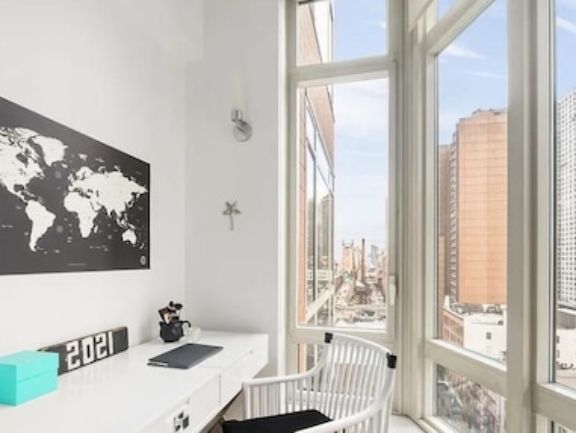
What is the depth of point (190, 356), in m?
1.75
